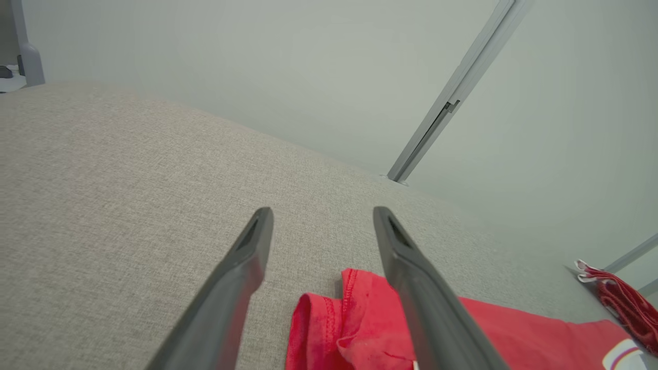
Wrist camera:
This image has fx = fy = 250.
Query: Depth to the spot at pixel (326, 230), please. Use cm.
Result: 25.1 centimetres
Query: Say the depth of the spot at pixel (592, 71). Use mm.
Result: 564 millimetres
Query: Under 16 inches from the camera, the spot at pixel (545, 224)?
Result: no
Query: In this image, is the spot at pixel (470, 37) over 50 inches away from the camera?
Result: no
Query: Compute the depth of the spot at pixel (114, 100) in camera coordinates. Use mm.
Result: 311 millimetres
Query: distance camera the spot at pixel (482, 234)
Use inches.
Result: 15.4 inches
